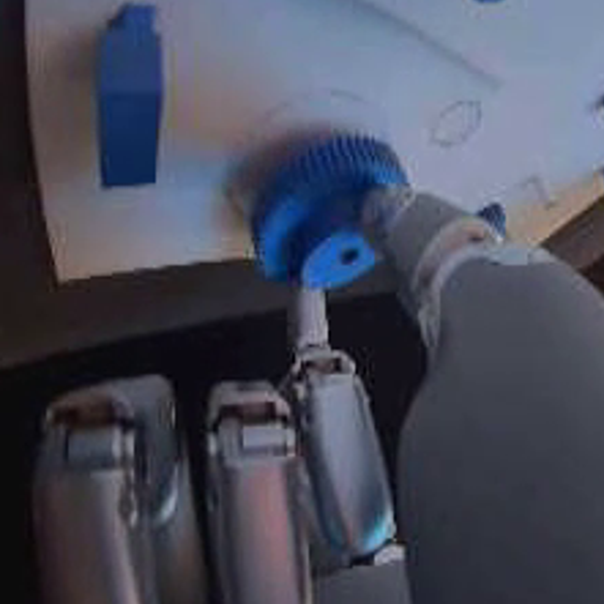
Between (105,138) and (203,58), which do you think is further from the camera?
(203,58)

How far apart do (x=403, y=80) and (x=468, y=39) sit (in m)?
0.024

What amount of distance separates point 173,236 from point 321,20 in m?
0.085

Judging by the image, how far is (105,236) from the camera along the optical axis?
0.416ft

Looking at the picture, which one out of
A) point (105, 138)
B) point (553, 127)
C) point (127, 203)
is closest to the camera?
point (105, 138)

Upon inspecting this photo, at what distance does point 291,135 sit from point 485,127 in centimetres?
8.7

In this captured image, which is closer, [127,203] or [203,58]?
[203,58]

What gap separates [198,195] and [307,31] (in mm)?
60

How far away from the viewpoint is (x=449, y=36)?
0.092m

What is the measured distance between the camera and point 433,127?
0.445 feet

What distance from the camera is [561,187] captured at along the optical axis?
22.0cm

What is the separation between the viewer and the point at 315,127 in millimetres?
120

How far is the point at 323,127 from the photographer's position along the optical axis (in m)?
0.121

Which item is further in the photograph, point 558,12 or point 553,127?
point 553,127

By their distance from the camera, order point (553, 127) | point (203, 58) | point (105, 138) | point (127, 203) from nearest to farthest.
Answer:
point (105, 138), point (203, 58), point (127, 203), point (553, 127)

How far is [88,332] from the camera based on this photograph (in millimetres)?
180

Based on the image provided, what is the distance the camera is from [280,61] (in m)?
0.095

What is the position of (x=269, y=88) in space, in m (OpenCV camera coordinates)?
(-0.011, -0.048, 0.102)

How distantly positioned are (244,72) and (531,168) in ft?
0.571

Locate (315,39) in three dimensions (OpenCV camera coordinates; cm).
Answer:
(0.1, -5.6, 9.1)

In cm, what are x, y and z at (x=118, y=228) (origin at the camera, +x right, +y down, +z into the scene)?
(-6.6, -2.1, 12.7)

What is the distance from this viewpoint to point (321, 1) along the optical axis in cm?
8.2

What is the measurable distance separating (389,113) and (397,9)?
4.8cm
